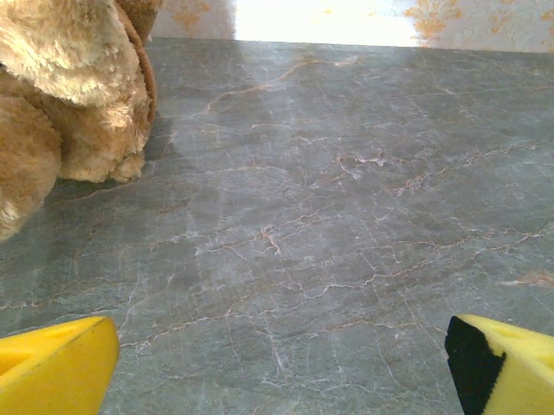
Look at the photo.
- tool tip to the brown teddy bear seen at x=69, y=95, in tool frame
In inches, please.
= left: 4.1 / up: 2.0 / forward: 4.1
